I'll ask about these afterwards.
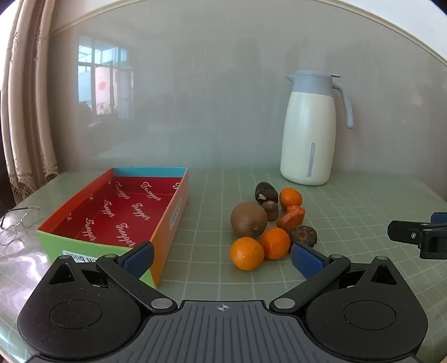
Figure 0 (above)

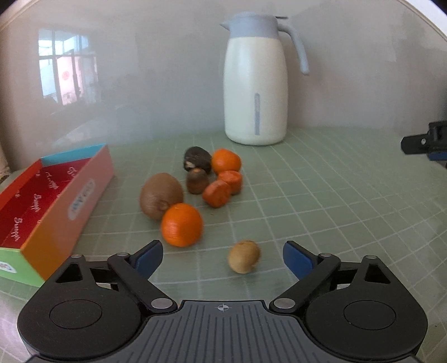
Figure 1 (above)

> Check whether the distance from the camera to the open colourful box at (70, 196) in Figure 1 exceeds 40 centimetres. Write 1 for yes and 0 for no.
0
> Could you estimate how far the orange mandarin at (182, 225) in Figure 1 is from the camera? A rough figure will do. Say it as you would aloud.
eighteen centimetres
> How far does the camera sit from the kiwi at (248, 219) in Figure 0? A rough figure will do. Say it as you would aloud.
twenty-eight centimetres
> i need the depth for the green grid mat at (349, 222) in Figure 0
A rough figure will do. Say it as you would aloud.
thirty-three centimetres
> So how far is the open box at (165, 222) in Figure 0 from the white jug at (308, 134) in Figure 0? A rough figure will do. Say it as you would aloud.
thirty-six centimetres
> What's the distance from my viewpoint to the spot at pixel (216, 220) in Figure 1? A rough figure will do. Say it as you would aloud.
twenty-three centimetres
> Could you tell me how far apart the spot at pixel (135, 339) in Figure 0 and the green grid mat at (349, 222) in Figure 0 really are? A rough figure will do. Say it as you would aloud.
thirty-eight centimetres
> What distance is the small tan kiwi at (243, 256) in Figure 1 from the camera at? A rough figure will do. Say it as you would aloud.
sixteen centimetres
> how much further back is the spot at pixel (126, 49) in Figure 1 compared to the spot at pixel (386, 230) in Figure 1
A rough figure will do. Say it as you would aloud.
nineteen centimetres
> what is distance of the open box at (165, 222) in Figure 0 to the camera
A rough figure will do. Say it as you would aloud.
twenty-five centimetres
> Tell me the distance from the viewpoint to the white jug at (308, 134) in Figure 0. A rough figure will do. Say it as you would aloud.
forty-three centimetres
